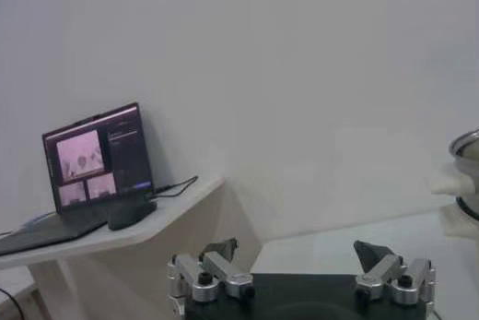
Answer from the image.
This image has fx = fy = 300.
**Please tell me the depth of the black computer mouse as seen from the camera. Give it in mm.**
578

